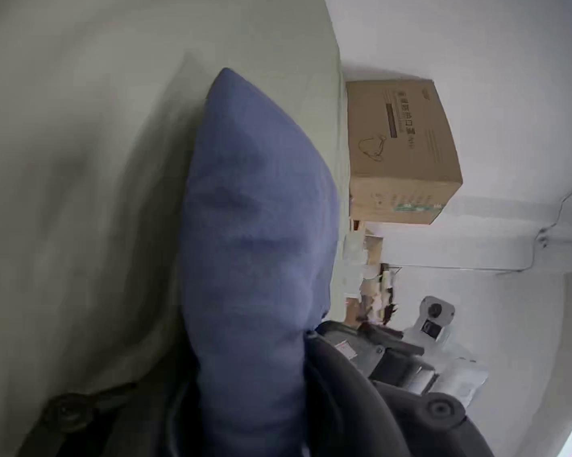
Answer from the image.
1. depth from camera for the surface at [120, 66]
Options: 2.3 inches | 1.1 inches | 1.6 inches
2.3 inches
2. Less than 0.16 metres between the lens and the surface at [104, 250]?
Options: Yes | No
Yes
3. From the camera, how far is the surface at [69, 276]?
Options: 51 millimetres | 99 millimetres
51 millimetres
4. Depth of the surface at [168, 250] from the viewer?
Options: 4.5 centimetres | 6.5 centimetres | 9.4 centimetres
9.4 centimetres
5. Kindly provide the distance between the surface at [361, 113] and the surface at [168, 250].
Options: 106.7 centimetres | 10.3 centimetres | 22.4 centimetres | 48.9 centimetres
106.7 centimetres
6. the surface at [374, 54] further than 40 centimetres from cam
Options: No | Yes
Yes
